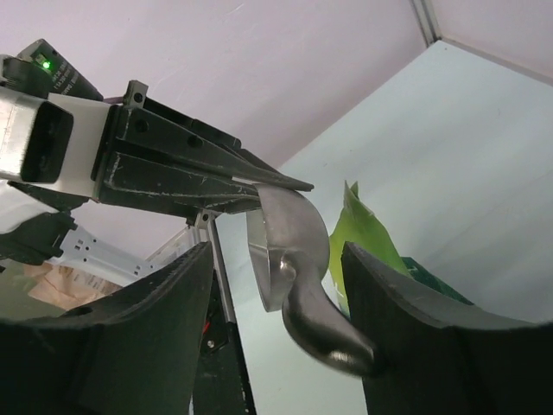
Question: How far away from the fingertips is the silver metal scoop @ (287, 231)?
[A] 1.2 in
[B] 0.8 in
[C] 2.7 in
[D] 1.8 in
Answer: D

